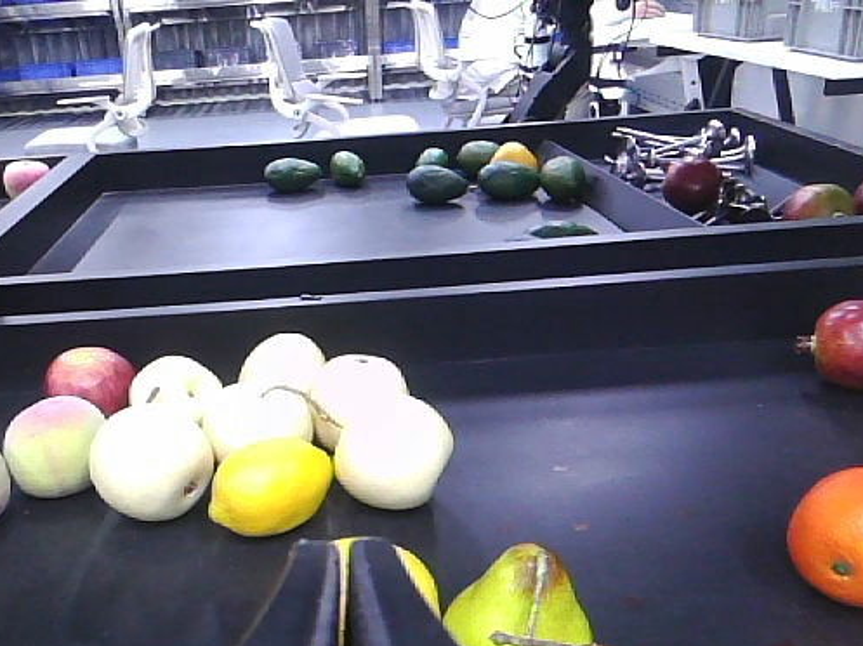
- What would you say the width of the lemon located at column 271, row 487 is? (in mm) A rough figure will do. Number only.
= 83
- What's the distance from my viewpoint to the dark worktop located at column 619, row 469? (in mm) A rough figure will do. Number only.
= 652
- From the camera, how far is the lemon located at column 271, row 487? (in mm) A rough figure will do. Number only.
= 577
